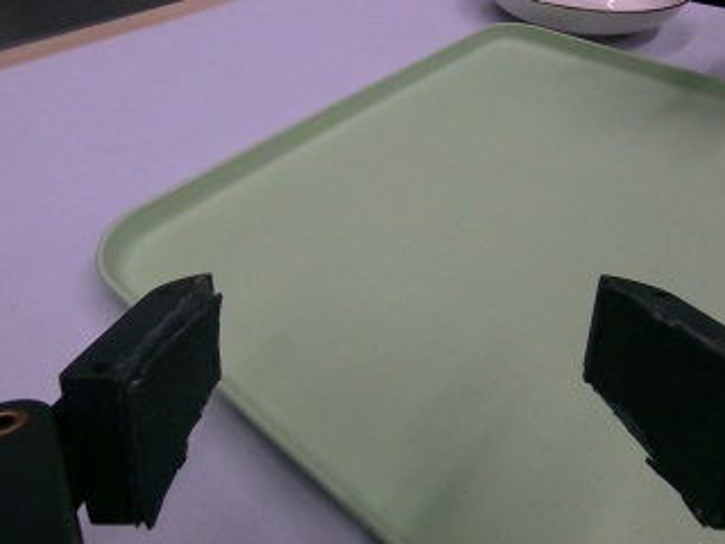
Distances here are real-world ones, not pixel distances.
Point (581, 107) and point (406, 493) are 28.3cm apart.
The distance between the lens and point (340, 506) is 15.5cm.
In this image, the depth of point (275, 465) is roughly 16.4cm.
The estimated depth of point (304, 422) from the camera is 17.3cm.
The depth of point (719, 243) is 24.2cm.
